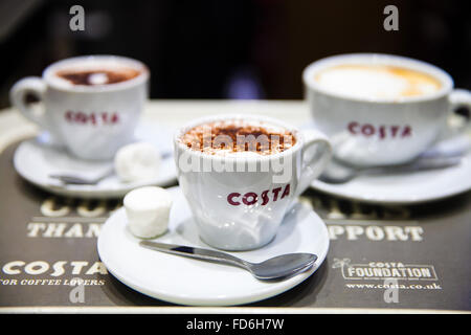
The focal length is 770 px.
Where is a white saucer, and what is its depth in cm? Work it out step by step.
Location: (206, 273)
Edges: (102, 261), (326, 252)
Apparent size = sqrt((326 - 102)**2 + (261 - 252)**2) = 224 px
Actual size ~ 13.8 cm
Depth = focal length * actual size / apparent size = 770 * 13.8 / 224 = 47.4 cm
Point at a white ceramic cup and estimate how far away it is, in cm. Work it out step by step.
Location: (247, 184)
Edges: (191, 207), (329, 151)
Apparent size = sqrt((329 - 191)**2 + (207 - 151)**2) = 149 px
Actual size ~ 9.4 cm
Depth = focal length * actual size / apparent size = 770 * 9.4 / 149 = 48.6 cm
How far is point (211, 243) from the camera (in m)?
0.509
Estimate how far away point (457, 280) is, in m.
0.493
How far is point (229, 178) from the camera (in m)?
0.471
